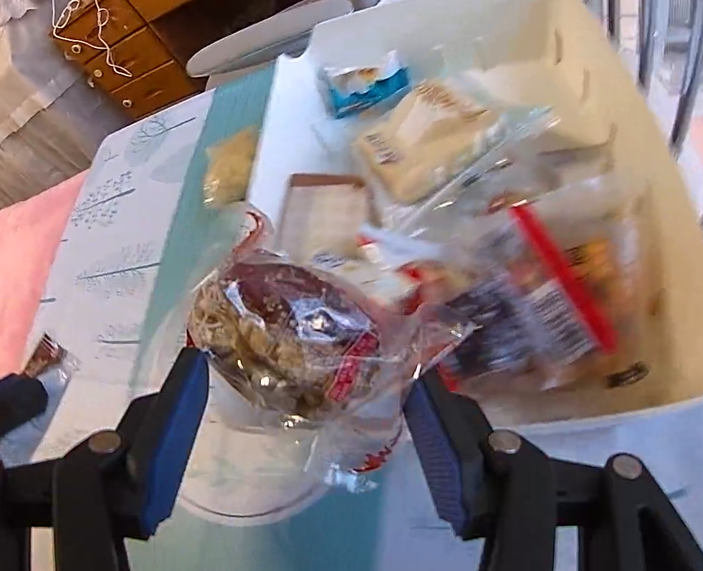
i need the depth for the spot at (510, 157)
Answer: 25.6 centimetres.
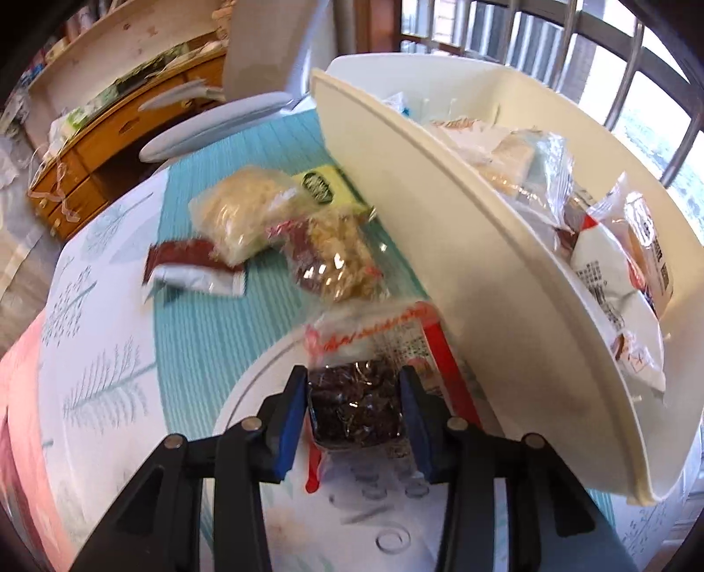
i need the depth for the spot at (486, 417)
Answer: 11.4 centimetres.
